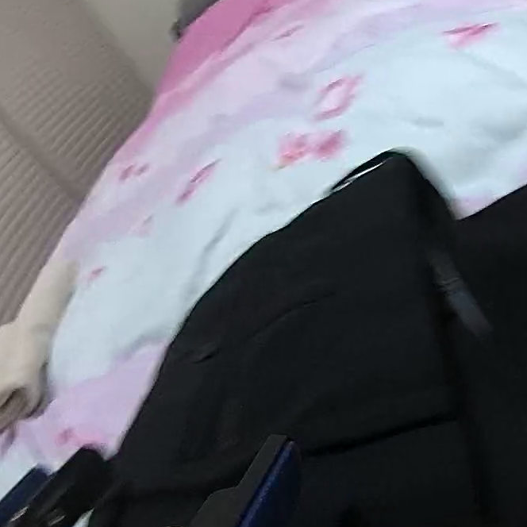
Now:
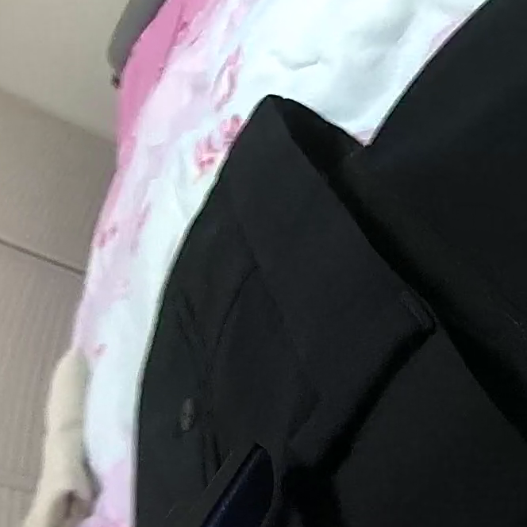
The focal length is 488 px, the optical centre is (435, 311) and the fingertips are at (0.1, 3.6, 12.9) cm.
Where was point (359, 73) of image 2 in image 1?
[469, 153]
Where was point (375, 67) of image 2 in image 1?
[484, 154]
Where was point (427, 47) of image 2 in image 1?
out of view
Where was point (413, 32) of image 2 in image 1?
[524, 142]
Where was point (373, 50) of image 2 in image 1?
[486, 141]
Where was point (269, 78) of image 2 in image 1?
[386, 118]
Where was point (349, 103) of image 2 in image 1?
[455, 172]
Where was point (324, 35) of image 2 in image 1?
[449, 108]
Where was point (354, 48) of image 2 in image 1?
[471, 132]
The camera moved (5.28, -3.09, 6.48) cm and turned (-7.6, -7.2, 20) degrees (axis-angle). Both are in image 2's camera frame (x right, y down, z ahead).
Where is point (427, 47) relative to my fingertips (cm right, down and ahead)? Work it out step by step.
Same point in image 1: out of view, so can't triangulate
Estimated depth ~ 18.7 cm
Right of the camera ~ -0.4 cm
Down from the camera ~ -11.3 cm
From the fingertips = (right, down, depth) - fingertips = (-0.4, -11.3, 18.7) - (0.1, 3.6, 12.9) = (-0.5, -14.9, 5.8) cm
Between the fingers? no
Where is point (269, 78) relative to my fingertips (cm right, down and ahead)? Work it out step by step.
Same point in image 1: (386, 118)
Lens distortion: too large to triangulate
Estimated depth ~ 27.1 cm
Right of the camera ~ -10.5 cm
Down from the camera ~ -14.8 cm
From the fingertips = (right, down, depth) - fingertips = (-10.5, -14.8, 27.1) - (0.1, 3.6, 12.9) = (-10.6, -18.4, 14.2) cm
Between the fingers? no
